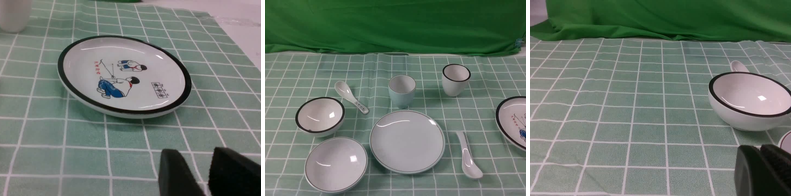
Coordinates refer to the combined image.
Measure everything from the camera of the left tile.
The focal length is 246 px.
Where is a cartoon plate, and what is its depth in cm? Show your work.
Position in the image: (124, 76)
Edges: (57, 65), (190, 89)
Apparent size = sqrt((190 - 57)^2 + (89 - 65)^2) = 135 px
Actual size: about 19.0 cm
Depth = focal length * actual size / apparent size = 246 * 19.0 / 135 = 34.6 cm
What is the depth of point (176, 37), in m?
0.50
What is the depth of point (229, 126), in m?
0.33
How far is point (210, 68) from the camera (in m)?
0.43
